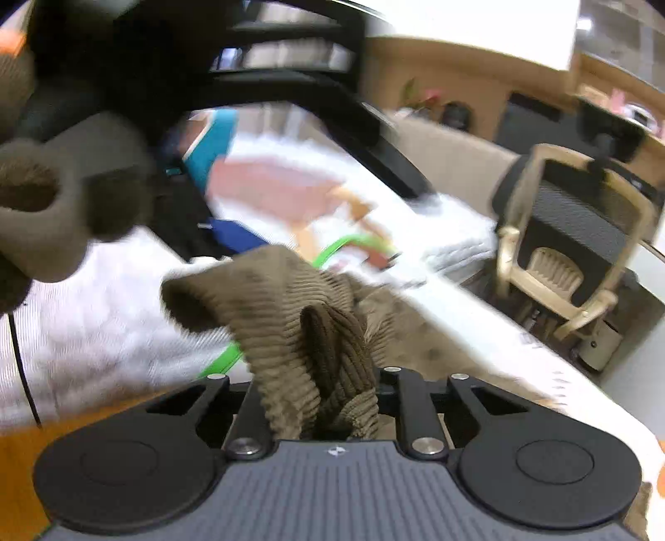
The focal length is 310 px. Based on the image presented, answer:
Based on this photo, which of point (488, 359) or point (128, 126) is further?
point (488, 359)

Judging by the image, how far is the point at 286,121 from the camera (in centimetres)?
244.3

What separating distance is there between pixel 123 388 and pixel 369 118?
0.675 ft

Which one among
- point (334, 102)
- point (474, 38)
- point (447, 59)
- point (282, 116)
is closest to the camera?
point (334, 102)

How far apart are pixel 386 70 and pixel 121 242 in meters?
2.404

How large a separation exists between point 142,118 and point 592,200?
1089mm

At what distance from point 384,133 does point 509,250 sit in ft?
3.460

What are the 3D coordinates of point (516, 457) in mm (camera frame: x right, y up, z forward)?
(34, -33, 45)

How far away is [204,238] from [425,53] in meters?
2.115

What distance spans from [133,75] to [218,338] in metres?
0.190

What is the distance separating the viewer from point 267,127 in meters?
2.452

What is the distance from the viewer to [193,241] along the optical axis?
14.5 centimetres

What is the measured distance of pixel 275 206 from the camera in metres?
0.483

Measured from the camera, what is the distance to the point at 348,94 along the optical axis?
0.251 ft

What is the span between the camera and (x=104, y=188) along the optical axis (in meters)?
0.071

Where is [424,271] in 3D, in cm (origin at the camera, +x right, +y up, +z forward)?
(10.6, 1.5, 37.1)

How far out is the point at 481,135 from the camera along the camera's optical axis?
1640 millimetres

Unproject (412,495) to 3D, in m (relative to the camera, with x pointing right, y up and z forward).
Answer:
(0.012, -0.034, 0.041)

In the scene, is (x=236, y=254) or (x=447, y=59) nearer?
(x=236, y=254)

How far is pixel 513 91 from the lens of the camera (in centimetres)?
139.8

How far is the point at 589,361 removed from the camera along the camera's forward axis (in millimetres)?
1316

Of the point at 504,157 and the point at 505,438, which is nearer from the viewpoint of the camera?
the point at 505,438

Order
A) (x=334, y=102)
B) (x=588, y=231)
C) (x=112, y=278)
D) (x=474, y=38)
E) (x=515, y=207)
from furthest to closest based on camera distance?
(x=474, y=38)
(x=515, y=207)
(x=588, y=231)
(x=112, y=278)
(x=334, y=102)
